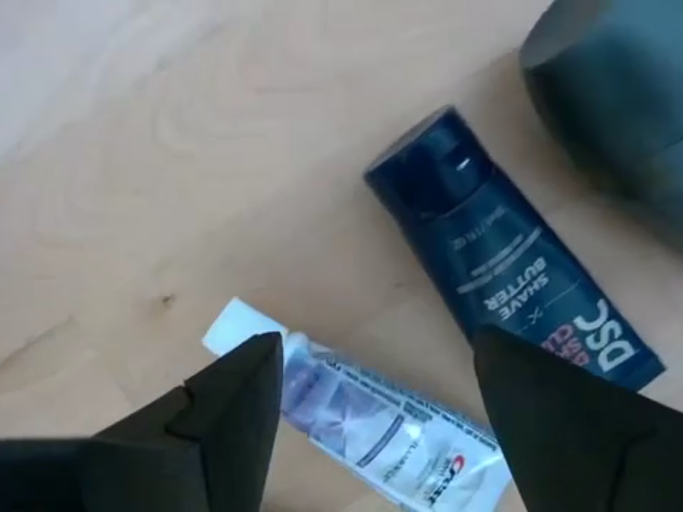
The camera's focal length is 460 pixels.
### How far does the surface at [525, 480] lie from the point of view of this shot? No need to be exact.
I'd estimate 8 centimeters.

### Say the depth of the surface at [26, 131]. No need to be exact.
About 13 centimeters.

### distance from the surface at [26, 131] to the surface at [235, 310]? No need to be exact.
Estimated: 8 centimeters.

